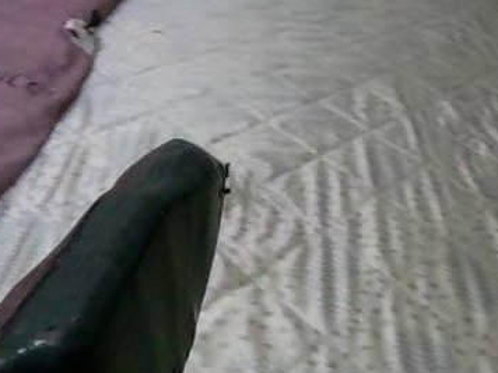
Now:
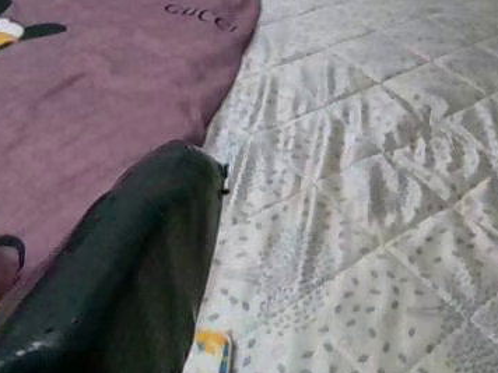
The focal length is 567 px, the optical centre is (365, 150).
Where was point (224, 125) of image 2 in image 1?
[15, 202]
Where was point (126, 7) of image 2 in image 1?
out of view
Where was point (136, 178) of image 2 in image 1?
on the gripper
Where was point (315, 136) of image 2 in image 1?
hidden
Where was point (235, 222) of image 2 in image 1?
out of view
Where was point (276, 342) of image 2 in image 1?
out of view
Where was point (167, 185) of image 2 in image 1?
on the gripper
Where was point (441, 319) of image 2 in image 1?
out of view
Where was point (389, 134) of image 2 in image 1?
hidden
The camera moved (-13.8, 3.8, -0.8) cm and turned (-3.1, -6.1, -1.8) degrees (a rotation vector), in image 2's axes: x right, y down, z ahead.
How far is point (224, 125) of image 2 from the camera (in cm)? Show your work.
In image 1: (15, 202)
Lens distortion: small
With the camera's turn undone = (15, 202) rotated by (3.1, 6.1, 1.8) degrees = (93, 160)
Shift in x = 93 - 224 = -131 px
Pixels from centre = 93 - 365 = -272 px
Depth = (focal length × move right - pixels from centre × move ahead) / shift = (567 × (-13.8) - (-272) × (-0.8)) / (-131) = (-7824.6 - 217.6) / (-131) = -8042.2 / (-131) = 61.4 cm
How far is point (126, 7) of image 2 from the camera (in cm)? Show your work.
In image 1: out of view, so can't triangulate
Estimated depth ≈ 71.4 cm
